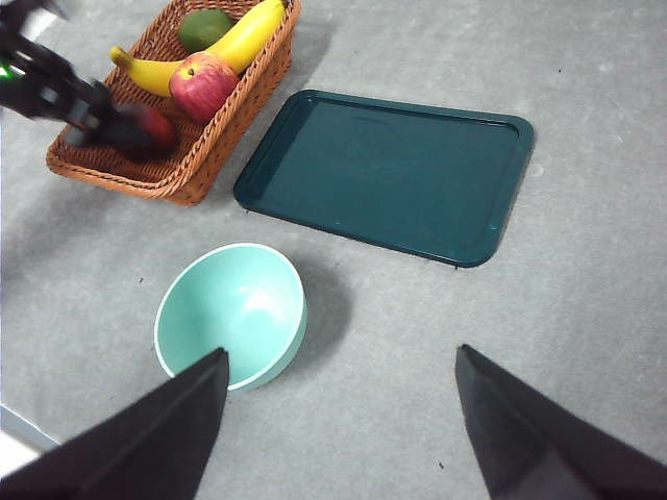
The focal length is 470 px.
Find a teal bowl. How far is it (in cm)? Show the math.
Location: (237, 301)
Edge pixels: (163, 298), (304, 331)
Apparent size = √((304 − 163)² + (331 − 298)²) = 145 px
True size ≈ 11.6 cm
Distance = focal length × true size ÷ apparent size = 470 × 11.6 ÷ 145 = 37.6 cm
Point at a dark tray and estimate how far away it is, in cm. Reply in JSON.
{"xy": [406, 177], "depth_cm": 44.2}
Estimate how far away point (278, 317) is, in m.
0.41
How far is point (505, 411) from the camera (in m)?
0.09
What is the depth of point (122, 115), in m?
0.47
